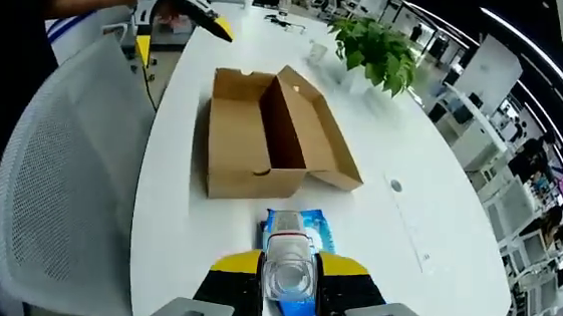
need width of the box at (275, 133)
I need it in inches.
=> Probably around 12 inches.
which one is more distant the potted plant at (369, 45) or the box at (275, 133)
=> The farther one is the potted plant.
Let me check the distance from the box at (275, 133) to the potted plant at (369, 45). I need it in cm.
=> Somewhere around 46 centimetres.
